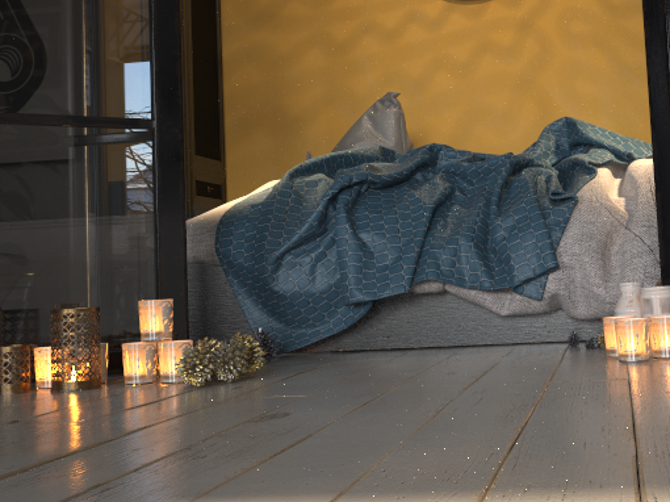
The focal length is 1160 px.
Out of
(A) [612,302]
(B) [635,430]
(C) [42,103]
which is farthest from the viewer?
(A) [612,302]

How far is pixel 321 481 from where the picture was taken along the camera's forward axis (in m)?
1.34

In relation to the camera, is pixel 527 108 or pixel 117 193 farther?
pixel 527 108

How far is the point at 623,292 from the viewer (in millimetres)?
2876

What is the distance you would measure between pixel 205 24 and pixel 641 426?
448cm

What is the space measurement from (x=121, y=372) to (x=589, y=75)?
325 centimetres

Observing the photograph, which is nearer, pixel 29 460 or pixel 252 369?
pixel 29 460

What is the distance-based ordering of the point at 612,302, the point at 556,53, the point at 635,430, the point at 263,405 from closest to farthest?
1. the point at 635,430
2. the point at 263,405
3. the point at 612,302
4. the point at 556,53

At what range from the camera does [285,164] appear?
589cm

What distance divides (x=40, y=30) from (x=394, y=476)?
2011mm

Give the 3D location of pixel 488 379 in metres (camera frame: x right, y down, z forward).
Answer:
(0.32, 0.27, 2.46)

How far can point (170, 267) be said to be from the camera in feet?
10.4

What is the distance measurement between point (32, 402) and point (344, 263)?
113cm

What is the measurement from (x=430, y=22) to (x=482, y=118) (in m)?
0.56

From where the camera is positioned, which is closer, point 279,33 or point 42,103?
point 42,103

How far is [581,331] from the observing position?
343cm

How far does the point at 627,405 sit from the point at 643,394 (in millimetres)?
141

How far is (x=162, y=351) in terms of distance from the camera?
2.79m

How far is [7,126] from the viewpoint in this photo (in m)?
2.96

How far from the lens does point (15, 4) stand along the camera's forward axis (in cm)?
297

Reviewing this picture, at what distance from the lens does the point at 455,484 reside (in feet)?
4.19

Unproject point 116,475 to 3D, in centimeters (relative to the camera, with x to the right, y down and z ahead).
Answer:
(-26, 27, 149)

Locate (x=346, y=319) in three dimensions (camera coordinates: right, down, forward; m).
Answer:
(0.04, 0.20, 3.51)
